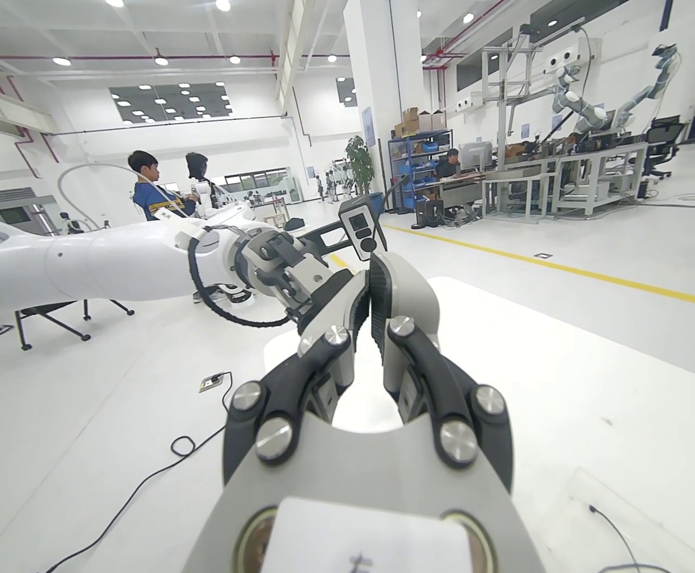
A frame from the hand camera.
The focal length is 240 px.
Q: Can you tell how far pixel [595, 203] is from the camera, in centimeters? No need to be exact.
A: 317 centimeters
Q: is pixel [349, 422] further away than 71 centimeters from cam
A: no
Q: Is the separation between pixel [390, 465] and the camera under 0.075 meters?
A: yes
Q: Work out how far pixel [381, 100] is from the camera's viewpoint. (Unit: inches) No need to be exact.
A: 184 inches
